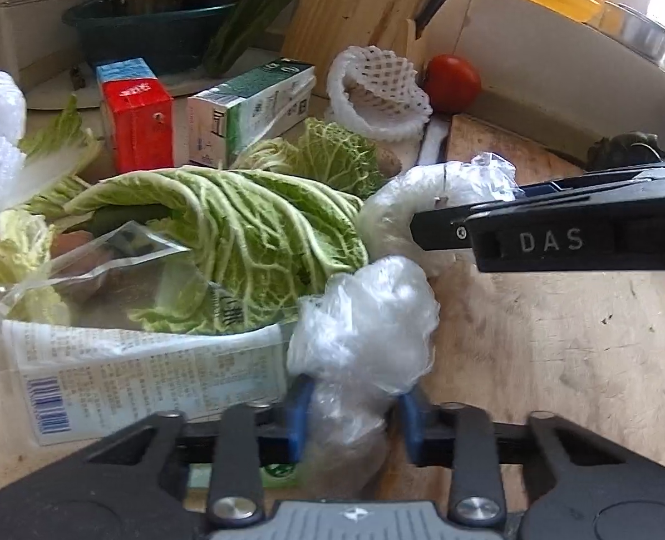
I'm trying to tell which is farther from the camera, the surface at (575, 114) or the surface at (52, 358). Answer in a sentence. The surface at (575, 114), it's more distant.
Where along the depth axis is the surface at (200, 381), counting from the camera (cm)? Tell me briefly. Roughly 15.1 centimeters.
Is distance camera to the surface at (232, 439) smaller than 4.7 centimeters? no
